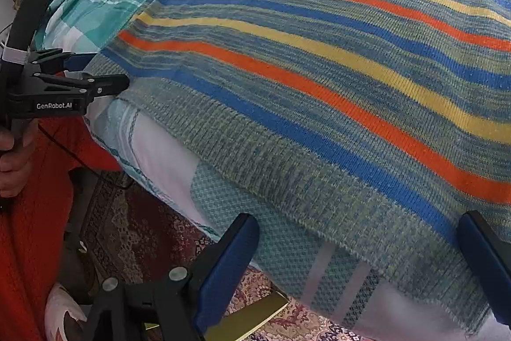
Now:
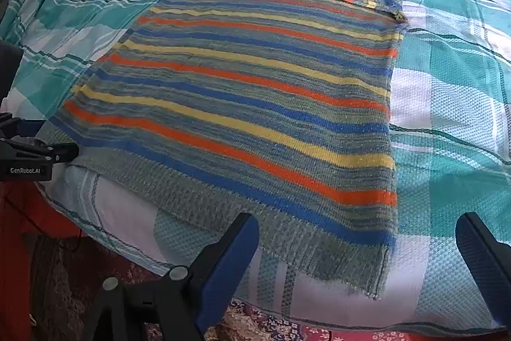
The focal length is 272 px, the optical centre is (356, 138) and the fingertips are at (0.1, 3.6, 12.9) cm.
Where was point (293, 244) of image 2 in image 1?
[390, 244]
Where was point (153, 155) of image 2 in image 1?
[203, 87]
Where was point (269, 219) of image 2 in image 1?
[360, 202]
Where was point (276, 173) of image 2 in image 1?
[375, 130]
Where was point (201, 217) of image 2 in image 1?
[257, 180]
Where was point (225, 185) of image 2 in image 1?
[298, 137]
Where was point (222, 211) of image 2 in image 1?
[290, 177]
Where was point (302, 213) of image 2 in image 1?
[408, 200]
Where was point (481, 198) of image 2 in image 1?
out of view
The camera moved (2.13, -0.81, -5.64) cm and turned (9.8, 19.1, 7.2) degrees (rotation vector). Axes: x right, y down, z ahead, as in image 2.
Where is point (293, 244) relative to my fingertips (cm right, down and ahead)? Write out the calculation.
Same point in image 1: (390, 244)
Lens distortion: too large to triangulate
Depth: about 13.8 cm
Right of the camera: about -3.4 cm
Down from the camera: about 5.8 cm
From the fingertips = (right, down, depth) - fingertips = (-3.4, 5.8, 13.8) - (0.1, 3.6, 12.9) = (-3.5, 2.2, 0.9) cm
Between the fingers? no
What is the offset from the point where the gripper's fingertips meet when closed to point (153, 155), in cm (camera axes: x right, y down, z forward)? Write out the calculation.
Same point in image 1: (203, 87)
Lens distortion: too large to triangulate
Depth: about 15.4 cm
Right of the camera: about -14.6 cm
Down from the camera: about 1.2 cm
From the fingertips = (right, down, depth) - fingertips = (-14.6, 1.2, 15.4) - (0.1, 3.6, 12.9) = (-14.7, -2.4, 2.5) cm
Between the fingers? no
